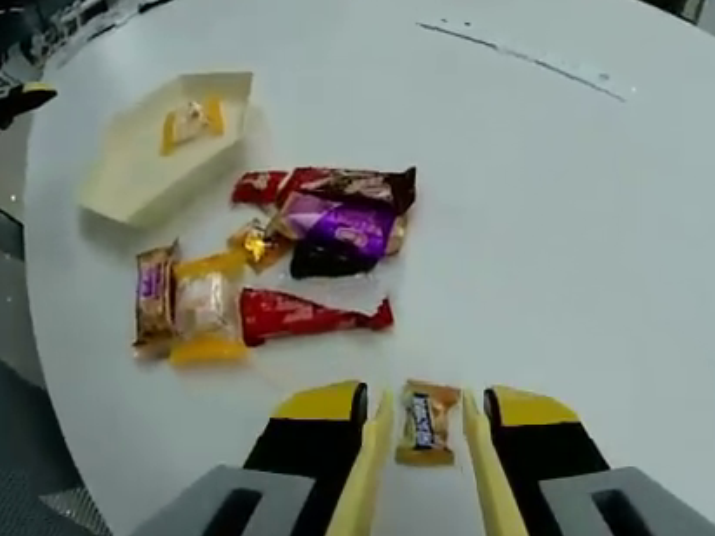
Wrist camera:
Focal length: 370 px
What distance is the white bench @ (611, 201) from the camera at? Around 21.9 centimetres
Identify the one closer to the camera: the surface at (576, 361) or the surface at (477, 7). The surface at (576, 361)
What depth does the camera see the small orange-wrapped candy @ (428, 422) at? Around 16.4 centimetres
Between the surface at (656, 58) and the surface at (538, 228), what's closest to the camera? The surface at (538, 228)
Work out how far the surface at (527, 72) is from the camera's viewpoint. Around 32.5 centimetres
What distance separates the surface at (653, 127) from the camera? Around 25.6 centimetres
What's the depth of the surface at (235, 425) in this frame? Around 18.2 centimetres
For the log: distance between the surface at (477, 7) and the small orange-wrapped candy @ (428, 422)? Around 57.7 centimetres
